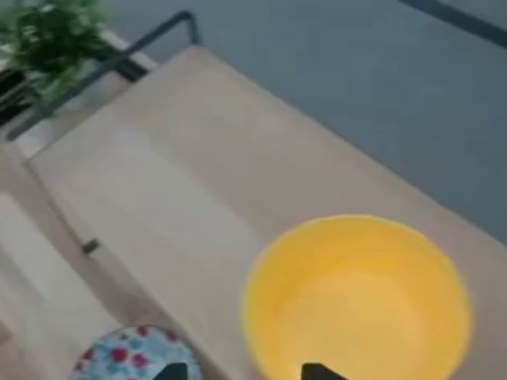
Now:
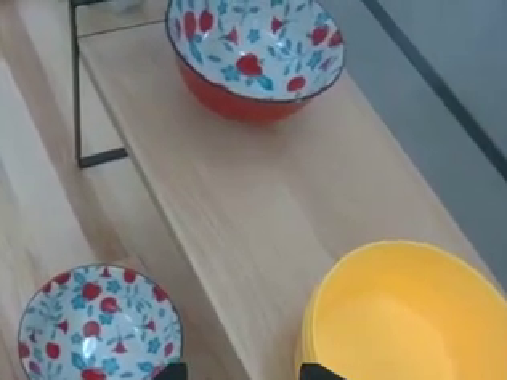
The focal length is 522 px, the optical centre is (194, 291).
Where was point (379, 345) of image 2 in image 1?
[337, 316]
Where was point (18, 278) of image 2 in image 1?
[63, 366]
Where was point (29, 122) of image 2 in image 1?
[37, 234]
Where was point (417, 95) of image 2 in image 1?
[424, 30]
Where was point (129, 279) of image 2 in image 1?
[144, 334]
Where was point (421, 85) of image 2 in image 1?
[424, 19]
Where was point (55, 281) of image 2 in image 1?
[84, 358]
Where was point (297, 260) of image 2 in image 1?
[252, 267]
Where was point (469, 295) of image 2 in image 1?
[395, 242]
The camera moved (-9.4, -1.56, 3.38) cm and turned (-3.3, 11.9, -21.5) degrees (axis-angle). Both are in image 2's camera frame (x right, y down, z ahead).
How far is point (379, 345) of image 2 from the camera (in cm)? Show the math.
Same point in image 1: (337, 316)
Lens distortion: small
Without the rotation = (337, 316) rotated by (3.3, -11.9, 21.5) degrees = (215, 315)
Parallax in x = 215 − 379 = -164 px
Pixels from centre = 215 − 194 = 21 px
Depth = (focal length × move right − pixels from centre × move ahead) / parallax = (522 × (-9.4) − 21 × 3.38) / (-164) = (-4906.8 − 70.98) / (-164) = -4977.78 / (-164) = 30.4 cm
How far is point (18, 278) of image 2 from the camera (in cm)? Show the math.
Same point in image 1: (63, 366)
Lens distortion: small
Without the rotation = (63, 366) rotated by (3.3, -11.9, 21.5) degrees = (-72, 263)
Parallax in x = -72 − 18 = -90 px
Pixels from centre = -72 − 194 = -266 px
Depth = (focal length × move right − pixels from centre × move ahead) / parallax = (522 × (-9.4) − (-266) × 3.38) / (-90) = (-4906.8 − (-899.08)) / (-90) = -4007.72 / (-90) = 44.5 cm
